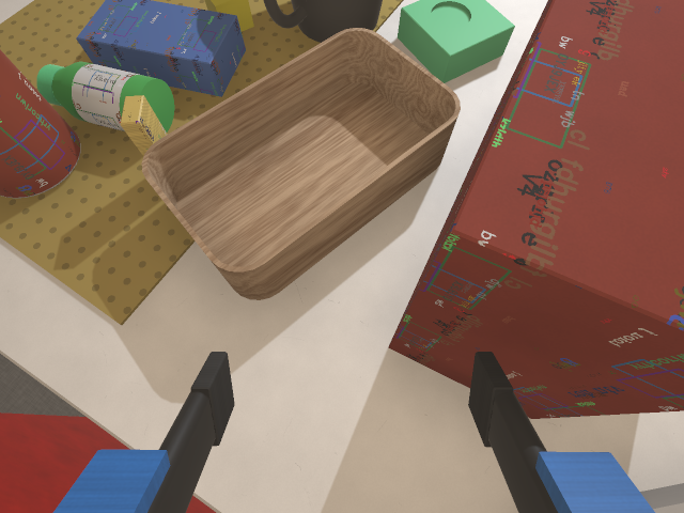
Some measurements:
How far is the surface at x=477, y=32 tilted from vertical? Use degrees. Around 90 degrees.
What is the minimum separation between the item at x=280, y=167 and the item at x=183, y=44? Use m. Around 0.057 m.
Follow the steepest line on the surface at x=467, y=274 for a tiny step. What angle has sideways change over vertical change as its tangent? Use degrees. Around 0 degrees.
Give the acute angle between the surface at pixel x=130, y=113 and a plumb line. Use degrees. Around 90 degrees.
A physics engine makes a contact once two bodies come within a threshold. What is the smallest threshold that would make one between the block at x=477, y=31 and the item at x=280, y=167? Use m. Around 0.050 m.
